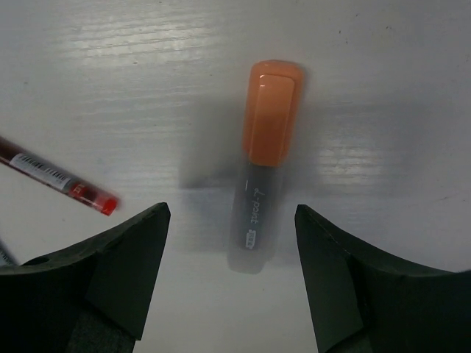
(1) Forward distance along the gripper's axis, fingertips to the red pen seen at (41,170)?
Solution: Still 0.8 inches.
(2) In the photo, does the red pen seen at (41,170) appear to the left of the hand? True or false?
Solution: True
